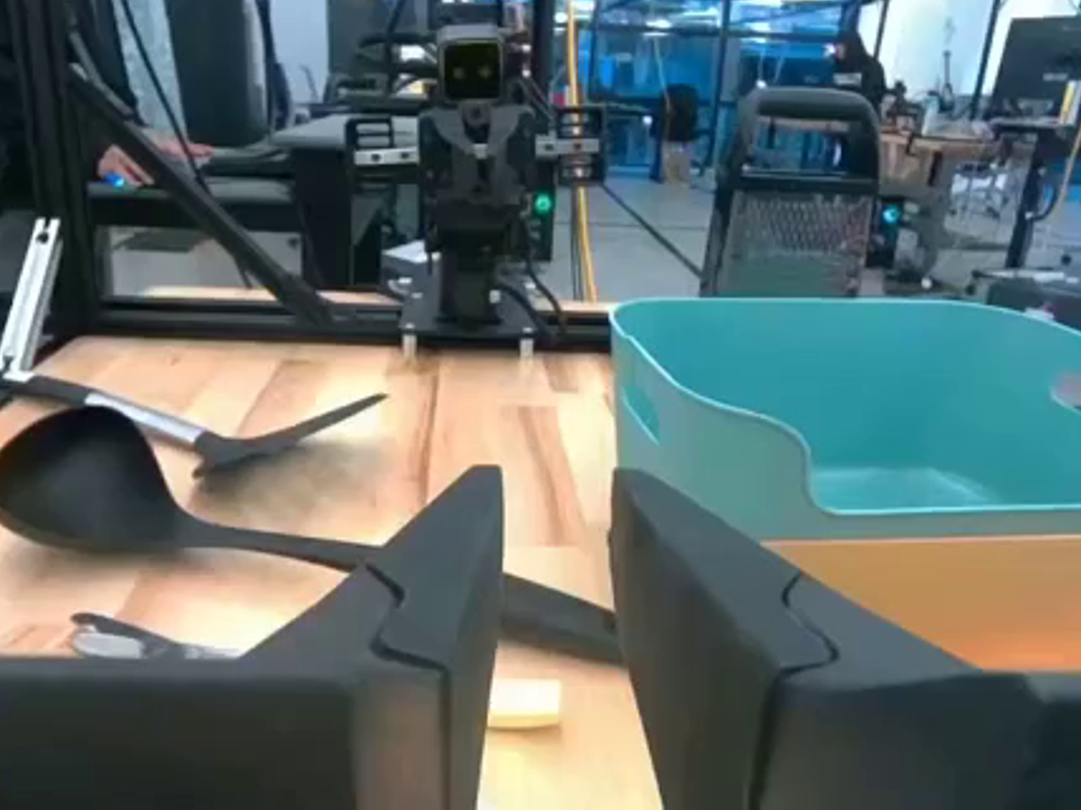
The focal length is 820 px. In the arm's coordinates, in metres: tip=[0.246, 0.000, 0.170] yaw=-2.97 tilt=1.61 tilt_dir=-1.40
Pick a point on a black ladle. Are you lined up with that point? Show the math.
Black ladle: pixel (74, 483)
Spot straight below the gripper: below the picture
Error right in the picture ≈ -0.219 m
Error up in the picture ≈ 0.280 m
Picture right, in the arm's axes = (cos(yaw), sin(yaw)) = (cos(-2.97), sin(-2.97)) = (-0.985, -0.171)
Picture up, in the arm's axes = (-sin(yaw), cos(yaw)) = (0.171, -0.985)
Move = error right · picture right + error up · picture up = -0.219 · (-0.985, -0.171) + 0.280 · (0.171, -0.985) = (0.264, -0.238) m
Goal = tip + move = (0.246, 0.000) + (0.264, -0.238) = (0.510, -0.238) m
Length of the move = √(0.264² + (-0.238)²) = 0.355 m
Lined up (within 0.02 m)? 0.355 ≥ 0.02, so no
